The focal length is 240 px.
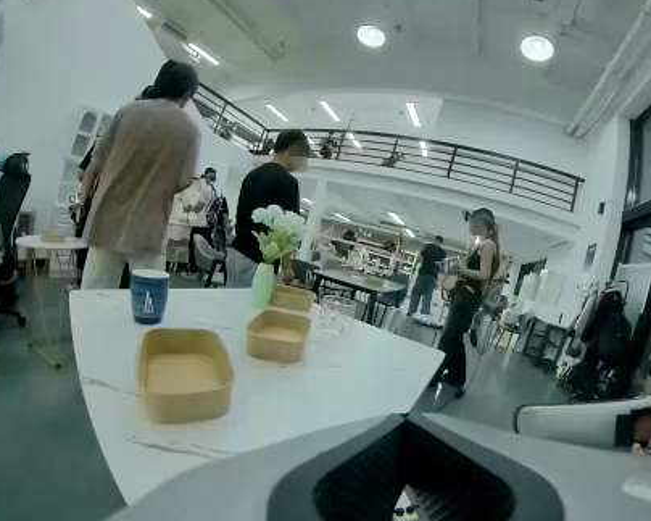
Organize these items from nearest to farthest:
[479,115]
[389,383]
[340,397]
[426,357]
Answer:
[340,397] < [389,383] < [426,357] < [479,115]

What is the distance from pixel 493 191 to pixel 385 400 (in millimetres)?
4554

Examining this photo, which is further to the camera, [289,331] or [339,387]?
[289,331]

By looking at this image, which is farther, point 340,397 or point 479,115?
point 479,115

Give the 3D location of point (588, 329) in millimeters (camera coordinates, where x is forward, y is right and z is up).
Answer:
(1601, 2883, -701)

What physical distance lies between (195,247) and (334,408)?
7.836 ft

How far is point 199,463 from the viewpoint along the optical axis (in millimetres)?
183

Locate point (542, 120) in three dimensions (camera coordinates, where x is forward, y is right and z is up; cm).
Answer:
(307.9, 370.0, 283.2)

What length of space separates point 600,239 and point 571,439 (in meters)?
4.16

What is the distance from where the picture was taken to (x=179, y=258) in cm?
398.8

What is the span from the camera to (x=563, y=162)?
292.8 centimetres

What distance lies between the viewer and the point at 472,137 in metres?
3.84

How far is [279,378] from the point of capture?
14.72 inches

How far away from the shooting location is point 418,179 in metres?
4.26

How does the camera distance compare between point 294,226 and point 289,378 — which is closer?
point 289,378

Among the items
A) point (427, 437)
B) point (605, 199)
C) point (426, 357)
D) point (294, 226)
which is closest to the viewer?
point (427, 437)

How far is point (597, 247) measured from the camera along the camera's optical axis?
2101mm

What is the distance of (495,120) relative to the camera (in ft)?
11.74

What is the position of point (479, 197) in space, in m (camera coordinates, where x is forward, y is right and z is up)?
(3.730, 2.649, 1.221)

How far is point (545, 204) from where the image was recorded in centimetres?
310.3

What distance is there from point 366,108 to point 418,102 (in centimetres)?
109.5

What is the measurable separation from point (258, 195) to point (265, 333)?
2.861ft

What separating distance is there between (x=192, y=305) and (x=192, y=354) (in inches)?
10.28
